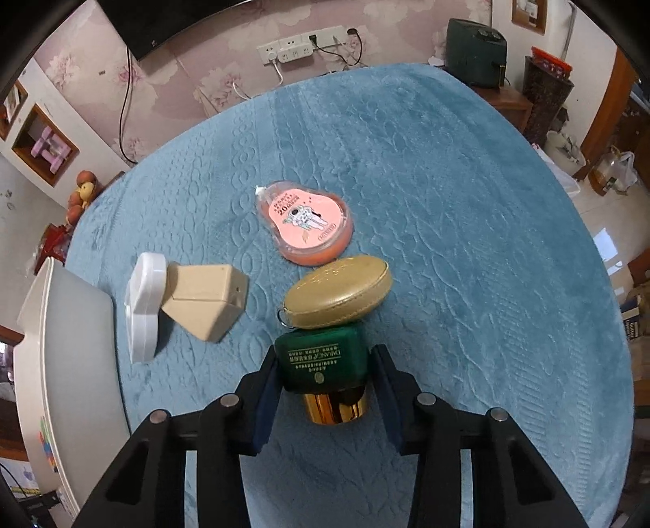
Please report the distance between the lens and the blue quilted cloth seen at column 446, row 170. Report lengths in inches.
6.1in
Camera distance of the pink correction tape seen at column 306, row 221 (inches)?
5.6in
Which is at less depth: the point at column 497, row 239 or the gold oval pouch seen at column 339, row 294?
the gold oval pouch seen at column 339, row 294
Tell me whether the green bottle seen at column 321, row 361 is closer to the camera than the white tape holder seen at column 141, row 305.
yes
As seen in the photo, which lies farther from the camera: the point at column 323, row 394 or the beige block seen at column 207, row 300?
the beige block seen at column 207, row 300
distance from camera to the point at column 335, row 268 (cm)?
10.5cm
